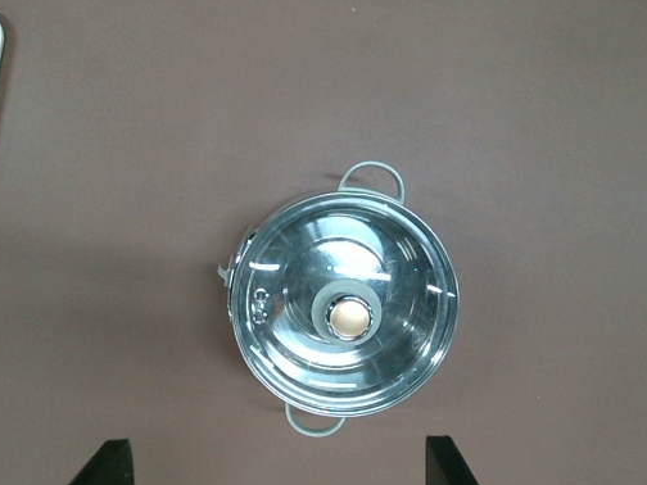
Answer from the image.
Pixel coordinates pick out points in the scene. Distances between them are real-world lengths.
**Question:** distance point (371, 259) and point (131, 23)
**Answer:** 417 mm

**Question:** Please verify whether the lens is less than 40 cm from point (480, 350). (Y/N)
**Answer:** N

